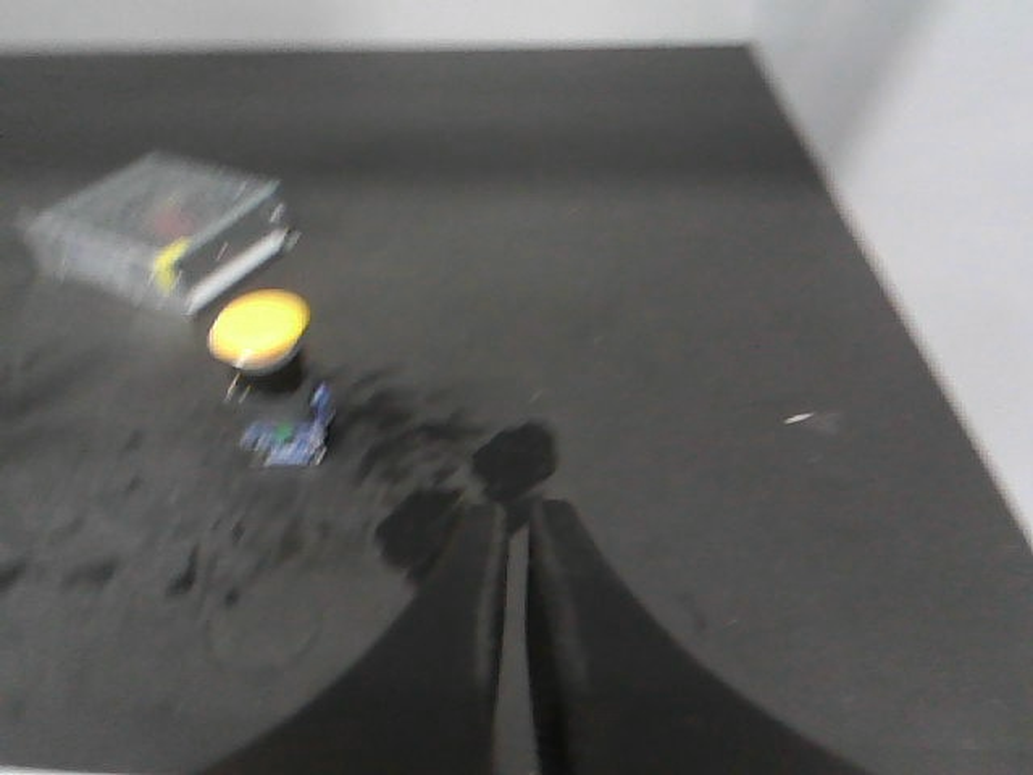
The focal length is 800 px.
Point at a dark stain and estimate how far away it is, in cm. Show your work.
Pixel: (514, 460)
Endpoints: (481, 478), (553, 442)
Size in pixels = √((553 − 481)² + (478 − 442)²) = 80 px
True size ≈ 4.0 cm
Depth = focal length × true size ÷ size in pixels = 800 × 4.0 ÷ 80 = 40.0 cm
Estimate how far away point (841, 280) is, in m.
0.489
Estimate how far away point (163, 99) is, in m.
0.722
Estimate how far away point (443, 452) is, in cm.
38.3
